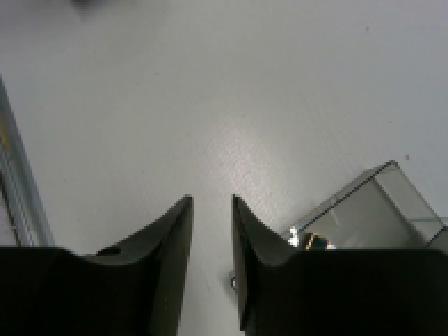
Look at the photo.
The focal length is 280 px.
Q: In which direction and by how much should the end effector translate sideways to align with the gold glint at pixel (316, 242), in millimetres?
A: The TCP must translate sideways to align with the gold glint at pixel (316, 242), by 122 millimetres right.
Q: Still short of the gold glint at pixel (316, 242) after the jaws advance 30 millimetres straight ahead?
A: Yes.
